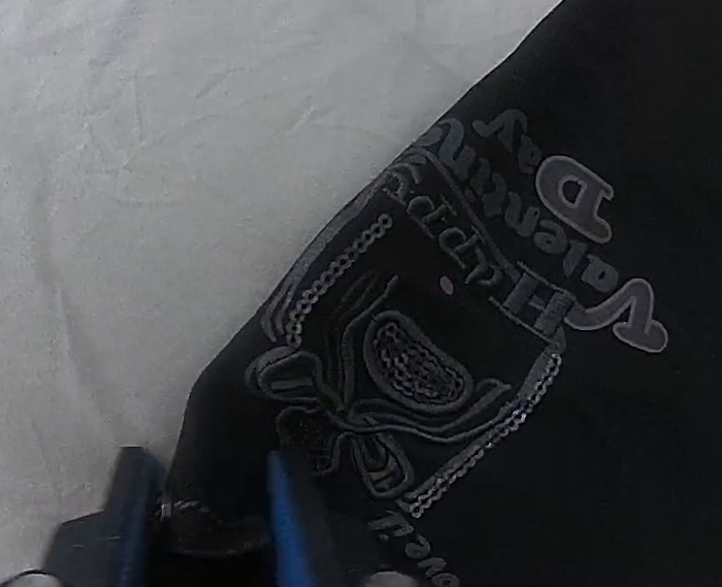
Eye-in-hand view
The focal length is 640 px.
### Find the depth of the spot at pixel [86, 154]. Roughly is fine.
approx. 15 cm

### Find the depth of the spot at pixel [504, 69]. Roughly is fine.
approx. 15 cm

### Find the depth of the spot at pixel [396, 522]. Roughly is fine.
approx. 12 cm

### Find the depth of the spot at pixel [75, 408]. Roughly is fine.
approx. 13 cm

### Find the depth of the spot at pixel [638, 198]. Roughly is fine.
approx. 15 cm

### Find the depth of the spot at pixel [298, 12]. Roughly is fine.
approx. 17 cm

